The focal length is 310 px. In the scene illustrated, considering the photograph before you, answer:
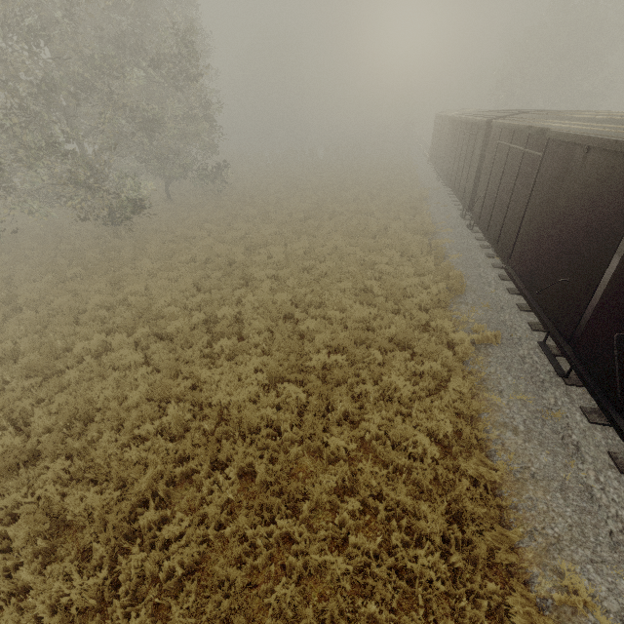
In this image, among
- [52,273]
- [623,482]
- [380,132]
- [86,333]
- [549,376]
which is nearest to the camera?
[623,482]

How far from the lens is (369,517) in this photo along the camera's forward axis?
17.1 feet

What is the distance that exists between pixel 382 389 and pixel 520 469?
9.91 ft

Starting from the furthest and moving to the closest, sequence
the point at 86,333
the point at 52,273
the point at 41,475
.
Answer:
the point at 52,273, the point at 86,333, the point at 41,475

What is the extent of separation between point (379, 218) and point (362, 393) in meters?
14.6

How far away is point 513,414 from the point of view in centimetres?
660

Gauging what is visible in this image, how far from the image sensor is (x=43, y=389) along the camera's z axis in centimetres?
790

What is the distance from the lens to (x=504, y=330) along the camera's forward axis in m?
9.01

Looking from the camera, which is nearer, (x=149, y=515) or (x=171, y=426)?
(x=149, y=515)

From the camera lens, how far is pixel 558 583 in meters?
4.30

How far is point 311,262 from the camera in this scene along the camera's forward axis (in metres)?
13.7

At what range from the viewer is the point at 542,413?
6547mm

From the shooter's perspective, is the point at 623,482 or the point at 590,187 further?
the point at 590,187

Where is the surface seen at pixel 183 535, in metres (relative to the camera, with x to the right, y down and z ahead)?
(-2.16, 3.77, 5.25)

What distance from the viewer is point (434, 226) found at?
653 inches

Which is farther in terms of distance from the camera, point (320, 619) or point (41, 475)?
point (41, 475)

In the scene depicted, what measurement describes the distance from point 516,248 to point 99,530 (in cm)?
1155

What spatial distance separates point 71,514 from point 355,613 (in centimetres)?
469

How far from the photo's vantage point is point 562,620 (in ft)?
13.2

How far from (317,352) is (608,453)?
6399mm

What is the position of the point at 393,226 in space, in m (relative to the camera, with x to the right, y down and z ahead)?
(4.51, -4.72, 17.27)

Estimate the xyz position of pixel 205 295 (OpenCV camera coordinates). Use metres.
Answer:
(-3.85, -0.58, 11.25)
